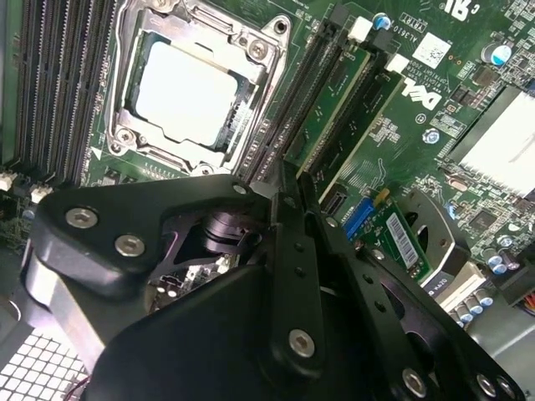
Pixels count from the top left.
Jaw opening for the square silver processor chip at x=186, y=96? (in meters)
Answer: 0.044 m
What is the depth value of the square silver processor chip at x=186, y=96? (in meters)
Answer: 0.161 m
